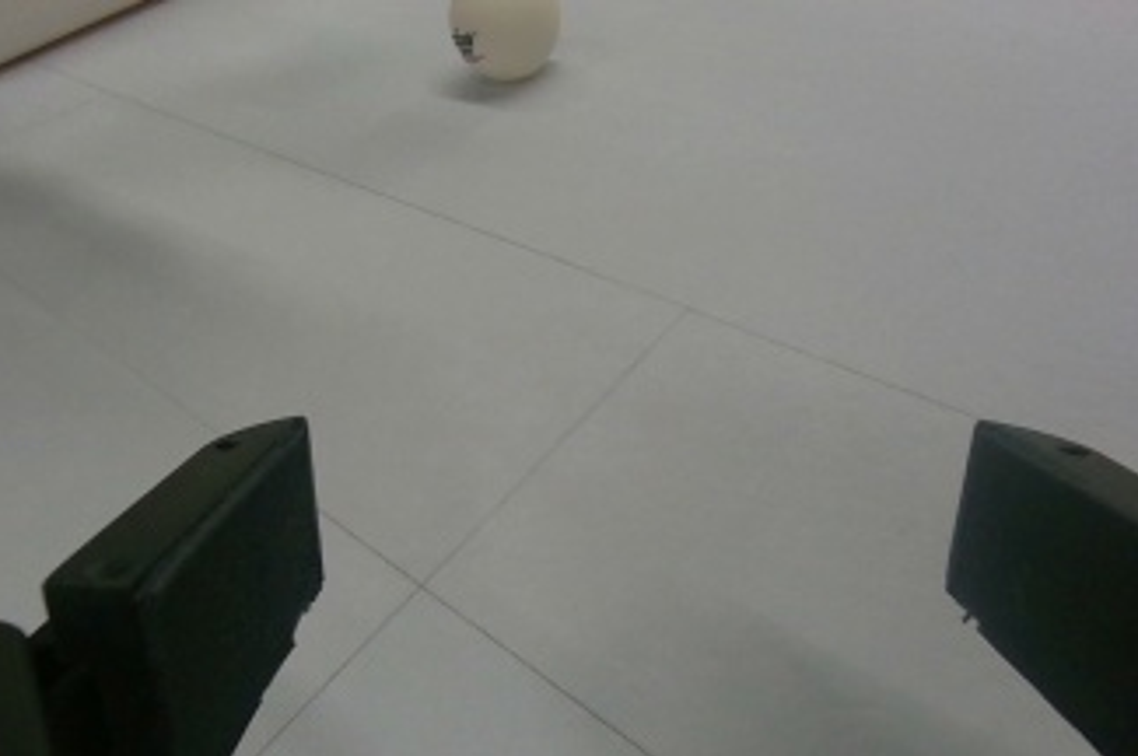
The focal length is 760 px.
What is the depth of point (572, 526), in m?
0.149
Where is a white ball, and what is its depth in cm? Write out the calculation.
Pixel: (516, 54)
Edge pixels: (456, 40), (554, 40)
Span in pixels = 554 − 456 = 98 px
Real span ≈ 3.5 cm
Distance = focal length × real span / span in pixels = 760 × 3.5 / 98 = 27.1 cm
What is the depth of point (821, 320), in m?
0.179
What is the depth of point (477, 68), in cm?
27.2
